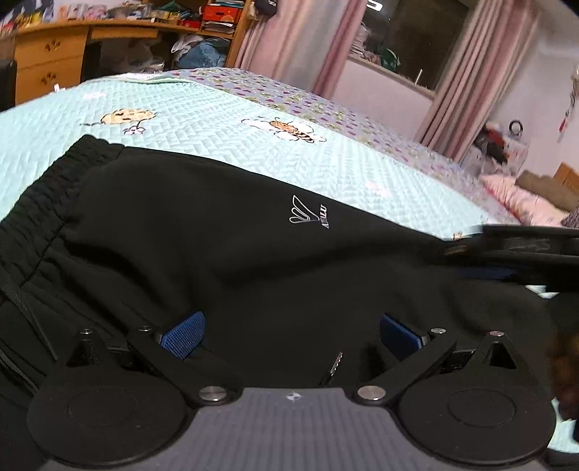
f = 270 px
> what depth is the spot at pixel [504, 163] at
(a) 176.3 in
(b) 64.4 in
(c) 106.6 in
(b)
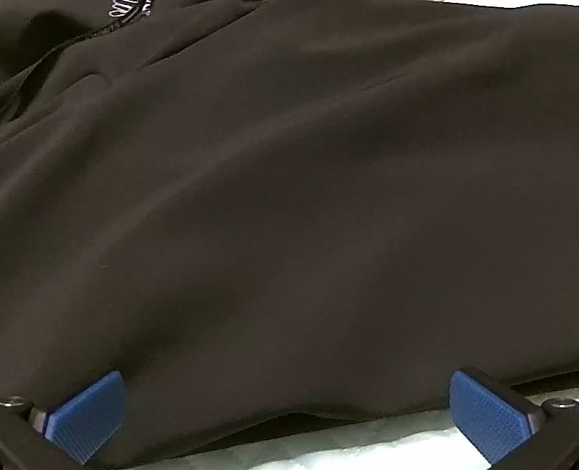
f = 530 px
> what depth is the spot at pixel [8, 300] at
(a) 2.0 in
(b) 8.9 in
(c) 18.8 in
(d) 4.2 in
(b)
